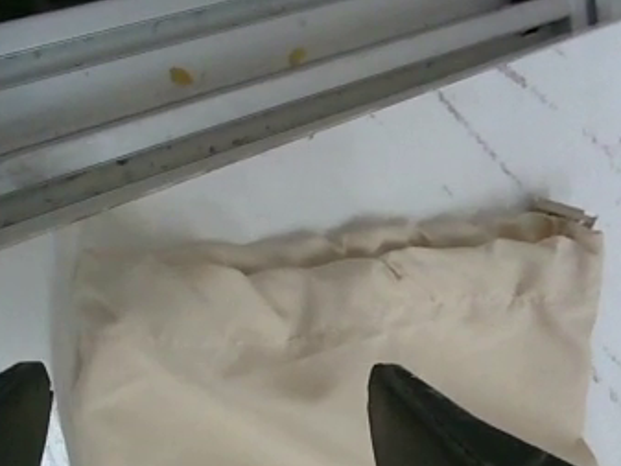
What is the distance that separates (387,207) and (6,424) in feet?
0.555

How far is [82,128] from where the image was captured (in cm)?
24.3

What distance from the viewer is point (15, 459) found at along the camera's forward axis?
0.121 meters

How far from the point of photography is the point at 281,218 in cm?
23.6

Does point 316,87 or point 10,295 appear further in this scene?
point 316,87

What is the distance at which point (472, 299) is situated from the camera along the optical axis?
0.286 m

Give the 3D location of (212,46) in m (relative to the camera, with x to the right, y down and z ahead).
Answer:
(-0.037, -0.068, 0.271)

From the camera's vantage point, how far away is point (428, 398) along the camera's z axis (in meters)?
0.121

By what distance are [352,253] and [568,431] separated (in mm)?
149

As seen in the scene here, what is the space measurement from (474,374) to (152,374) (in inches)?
5.42

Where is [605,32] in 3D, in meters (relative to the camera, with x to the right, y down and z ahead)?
(0.121, -0.082, 0.319)

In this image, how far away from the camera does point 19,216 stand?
0.208m

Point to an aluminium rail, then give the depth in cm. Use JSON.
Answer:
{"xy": [113, 107], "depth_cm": 24.9}

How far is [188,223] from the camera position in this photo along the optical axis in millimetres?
217

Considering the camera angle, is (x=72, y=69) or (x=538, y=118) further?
(x=538, y=118)

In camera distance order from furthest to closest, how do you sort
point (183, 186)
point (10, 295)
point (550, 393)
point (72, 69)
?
point (550, 393) → point (72, 69) → point (183, 186) → point (10, 295)

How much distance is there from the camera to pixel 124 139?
0.225 meters

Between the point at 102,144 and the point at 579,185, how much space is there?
0.202 metres
